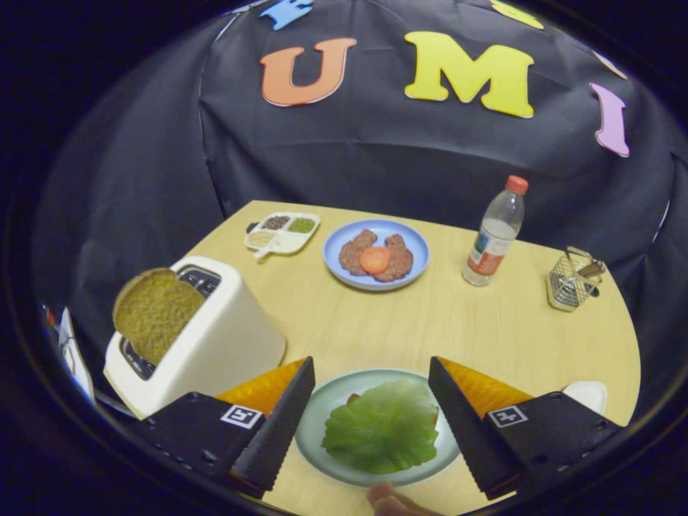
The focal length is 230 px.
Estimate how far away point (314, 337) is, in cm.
32.8
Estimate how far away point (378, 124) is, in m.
0.547
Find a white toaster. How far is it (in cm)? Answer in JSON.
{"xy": [227, 348], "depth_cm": 18.0}
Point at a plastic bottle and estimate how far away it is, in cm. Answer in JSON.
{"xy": [501, 224], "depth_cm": 32.2}
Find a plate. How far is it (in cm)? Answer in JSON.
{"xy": [383, 226], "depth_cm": 53.8}
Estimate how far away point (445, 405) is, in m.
0.100
